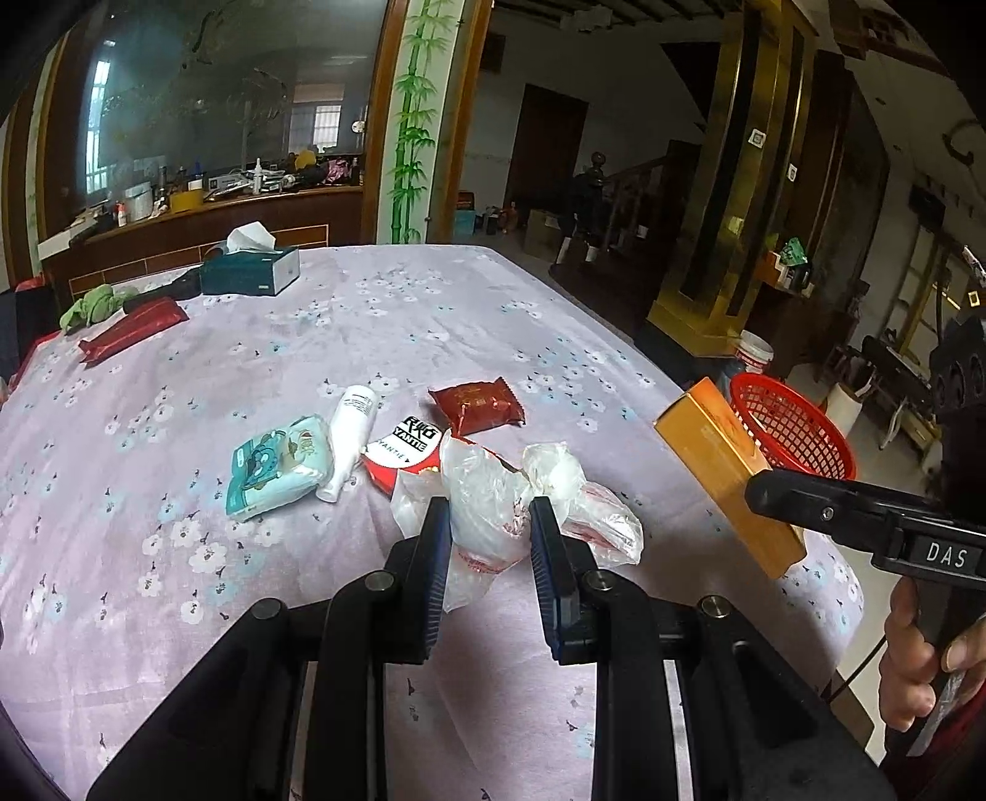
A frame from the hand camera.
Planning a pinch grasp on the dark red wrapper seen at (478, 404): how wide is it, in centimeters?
3.9 cm
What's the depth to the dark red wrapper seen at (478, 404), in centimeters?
28.5 cm
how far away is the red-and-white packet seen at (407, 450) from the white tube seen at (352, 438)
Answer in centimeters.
4.2 cm
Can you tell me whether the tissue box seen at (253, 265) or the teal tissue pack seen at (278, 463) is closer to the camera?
The teal tissue pack
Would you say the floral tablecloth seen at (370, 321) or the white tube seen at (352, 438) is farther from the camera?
The floral tablecloth
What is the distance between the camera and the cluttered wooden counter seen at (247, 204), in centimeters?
77.4 cm
